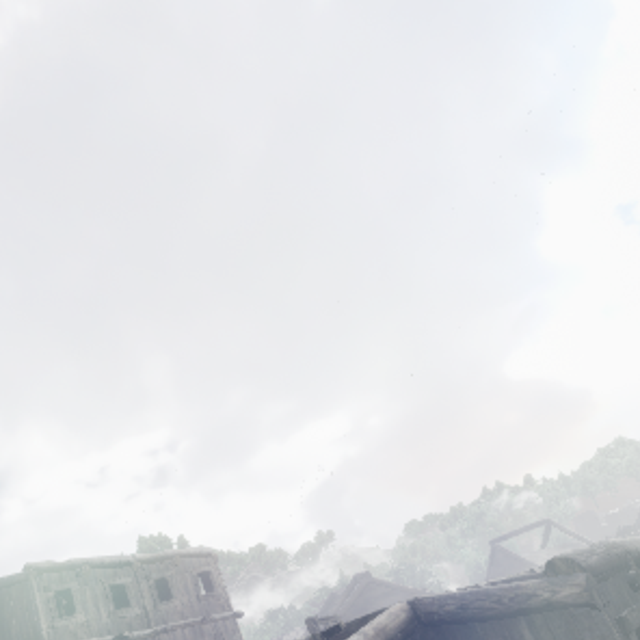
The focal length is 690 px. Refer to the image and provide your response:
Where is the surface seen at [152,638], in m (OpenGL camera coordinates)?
(-6.16, -11.82, -23.95)

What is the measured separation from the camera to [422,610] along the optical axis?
8.96 metres

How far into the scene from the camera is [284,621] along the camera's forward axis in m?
70.6

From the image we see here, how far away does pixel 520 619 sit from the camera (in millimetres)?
8258

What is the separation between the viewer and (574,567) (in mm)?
8154

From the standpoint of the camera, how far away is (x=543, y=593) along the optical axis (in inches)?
319

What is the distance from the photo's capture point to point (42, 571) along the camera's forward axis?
2218cm

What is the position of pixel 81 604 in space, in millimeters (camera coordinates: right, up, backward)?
(-8249, -9928, -22608)

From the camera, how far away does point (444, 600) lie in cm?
887

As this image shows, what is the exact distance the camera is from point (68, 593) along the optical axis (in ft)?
74.3

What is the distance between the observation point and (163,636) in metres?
24.3
